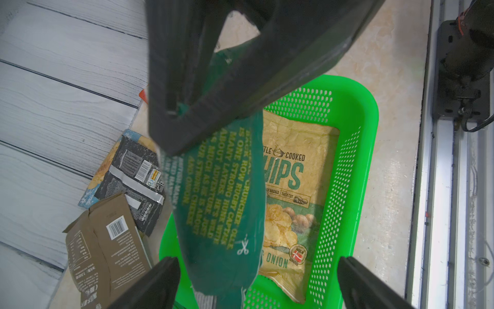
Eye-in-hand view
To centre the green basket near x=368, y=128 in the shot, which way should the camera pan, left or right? right
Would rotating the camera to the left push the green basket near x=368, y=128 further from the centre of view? yes
